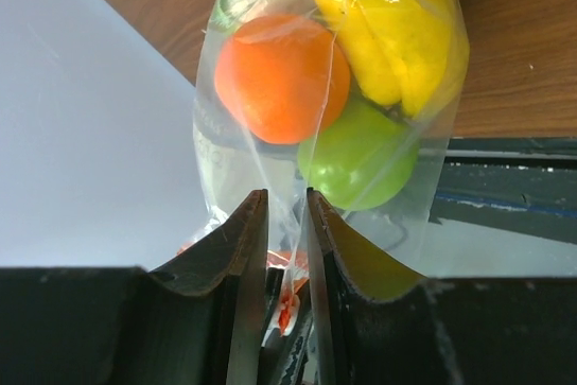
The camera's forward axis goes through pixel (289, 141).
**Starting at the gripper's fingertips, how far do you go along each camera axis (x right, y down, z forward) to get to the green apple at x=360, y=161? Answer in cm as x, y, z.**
4.2, -0.6, 9.3

